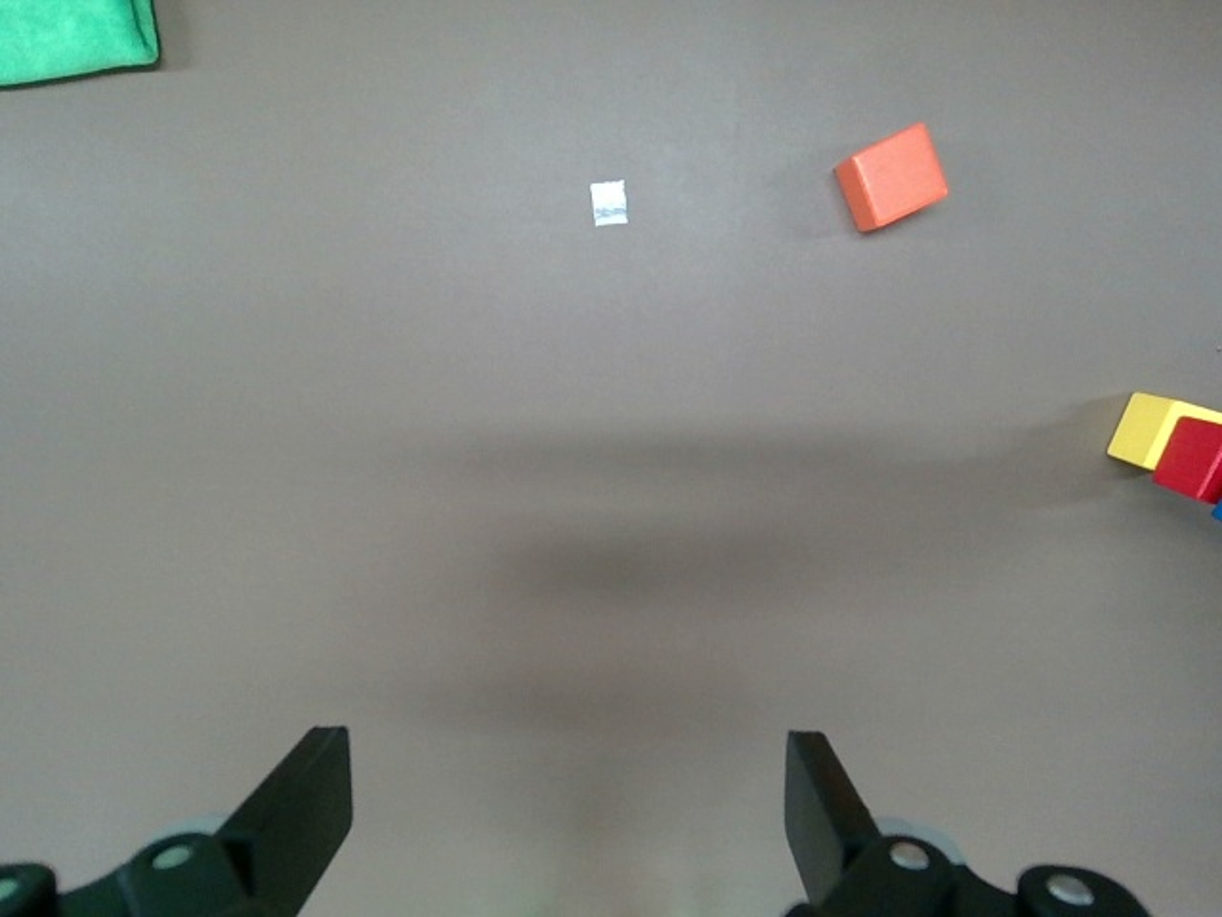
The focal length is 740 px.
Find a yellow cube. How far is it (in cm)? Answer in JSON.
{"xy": [1152, 415], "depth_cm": 51.9}
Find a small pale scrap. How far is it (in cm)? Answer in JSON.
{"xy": [608, 199], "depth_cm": 53.4}
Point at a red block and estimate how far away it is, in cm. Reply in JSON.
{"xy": [1190, 467], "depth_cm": 48.0}
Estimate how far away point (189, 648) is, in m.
0.637
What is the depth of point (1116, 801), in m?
0.621
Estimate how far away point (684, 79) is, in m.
0.512
